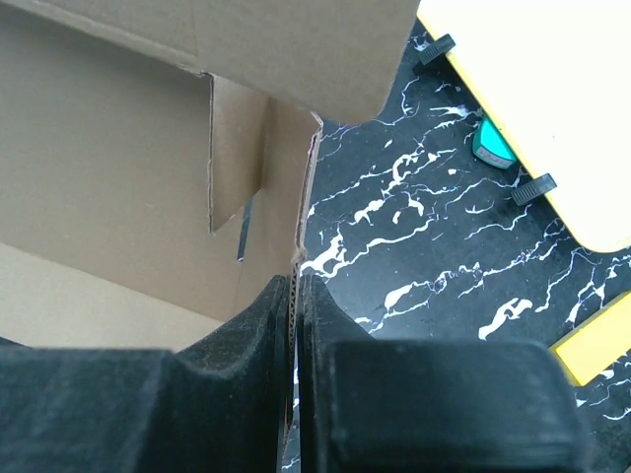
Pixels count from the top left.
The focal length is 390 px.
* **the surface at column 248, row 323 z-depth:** 9.3 centimeters
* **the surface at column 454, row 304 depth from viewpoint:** 29.2 centimeters
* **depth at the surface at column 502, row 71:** 32.1 centimeters
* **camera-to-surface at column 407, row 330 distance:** 28.3 centimeters
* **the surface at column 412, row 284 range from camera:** 29.5 centimeters
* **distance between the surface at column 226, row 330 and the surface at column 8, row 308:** 24.7 centimeters
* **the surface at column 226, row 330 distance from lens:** 8.9 centimeters
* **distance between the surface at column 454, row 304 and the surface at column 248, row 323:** 23.5 centimeters
